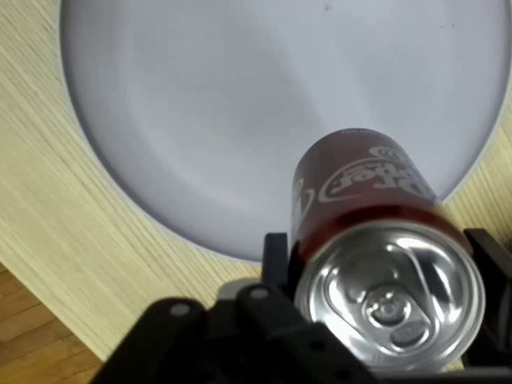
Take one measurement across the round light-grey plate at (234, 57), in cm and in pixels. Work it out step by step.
True size ≈ 26.3 cm
Edge pixels: (76, 111), (500, 111)
Size in the image = 500 - 76 = 424 px
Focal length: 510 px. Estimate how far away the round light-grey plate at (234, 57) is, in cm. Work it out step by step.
Distance from the camera = focal length * true size / size in the image = 510 * 26.3 / 424 = 31.6 cm
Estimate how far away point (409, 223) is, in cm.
14.2
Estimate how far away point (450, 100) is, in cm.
31.0
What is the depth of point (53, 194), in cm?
35.9
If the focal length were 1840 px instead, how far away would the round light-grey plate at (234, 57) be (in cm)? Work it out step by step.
Distance from the camera = focal length * true size / size in the image = 1840 * 26.3 / 424 = 114.1 cm
